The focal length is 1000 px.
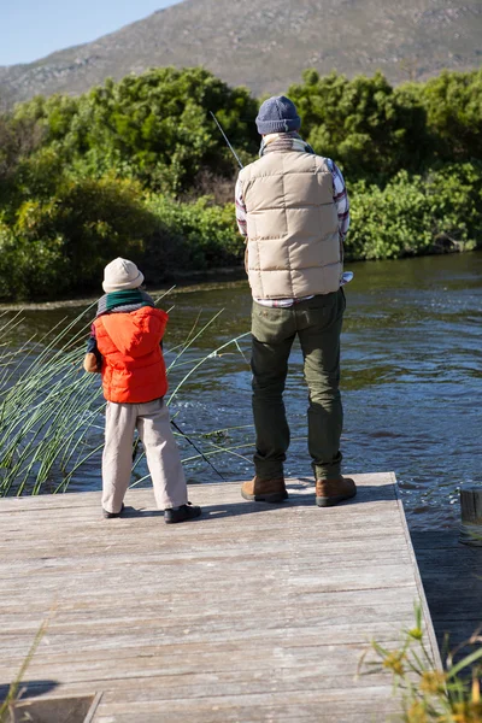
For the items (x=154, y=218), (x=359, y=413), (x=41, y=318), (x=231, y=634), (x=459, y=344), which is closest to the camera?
(x=231, y=634)

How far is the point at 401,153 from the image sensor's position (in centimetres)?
3403

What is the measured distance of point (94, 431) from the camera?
32.4 ft

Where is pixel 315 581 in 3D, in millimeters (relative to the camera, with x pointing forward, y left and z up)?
(3770, -279, -827)

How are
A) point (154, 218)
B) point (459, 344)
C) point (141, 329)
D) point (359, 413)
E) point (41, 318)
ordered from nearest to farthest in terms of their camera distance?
1. point (141, 329)
2. point (359, 413)
3. point (459, 344)
4. point (41, 318)
5. point (154, 218)

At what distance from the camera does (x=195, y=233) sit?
25656mm

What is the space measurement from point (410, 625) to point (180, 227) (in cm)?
2269

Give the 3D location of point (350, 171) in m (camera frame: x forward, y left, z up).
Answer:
(33.53, -3.65, 6.35)

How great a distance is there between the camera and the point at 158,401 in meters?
4.69

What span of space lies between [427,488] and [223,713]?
198 inches

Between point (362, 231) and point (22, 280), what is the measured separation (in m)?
10.8

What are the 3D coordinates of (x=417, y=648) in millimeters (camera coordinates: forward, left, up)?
(3109, -548, -892)

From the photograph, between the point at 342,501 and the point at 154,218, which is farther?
the point at 154,218

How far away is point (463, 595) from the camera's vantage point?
4246mm

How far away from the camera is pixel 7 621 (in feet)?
11.8

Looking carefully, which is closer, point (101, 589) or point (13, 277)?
point (101, 589)

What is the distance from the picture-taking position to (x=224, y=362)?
13.8 meters

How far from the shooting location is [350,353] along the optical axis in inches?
555

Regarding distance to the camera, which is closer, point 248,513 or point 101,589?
point 101,589

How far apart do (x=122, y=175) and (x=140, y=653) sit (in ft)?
91.9

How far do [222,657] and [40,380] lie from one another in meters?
3.14

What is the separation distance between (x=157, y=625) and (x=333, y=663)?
694mm

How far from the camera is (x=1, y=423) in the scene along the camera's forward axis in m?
6.05
